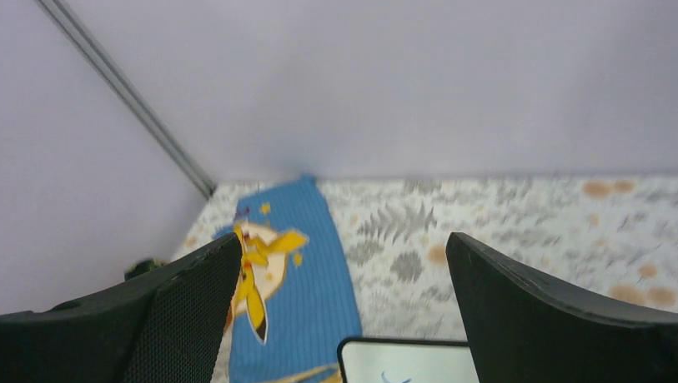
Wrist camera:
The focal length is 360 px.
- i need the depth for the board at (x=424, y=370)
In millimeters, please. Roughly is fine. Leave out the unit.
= 343
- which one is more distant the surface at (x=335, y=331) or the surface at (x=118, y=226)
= surface at (x=118, y=226)
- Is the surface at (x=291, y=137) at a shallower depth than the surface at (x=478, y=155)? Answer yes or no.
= No
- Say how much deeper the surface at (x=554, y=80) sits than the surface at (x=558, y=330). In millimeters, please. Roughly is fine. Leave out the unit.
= 453
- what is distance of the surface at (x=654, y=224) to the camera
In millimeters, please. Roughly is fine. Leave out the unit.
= 534
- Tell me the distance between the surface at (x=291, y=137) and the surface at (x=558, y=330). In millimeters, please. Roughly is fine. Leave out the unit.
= 725
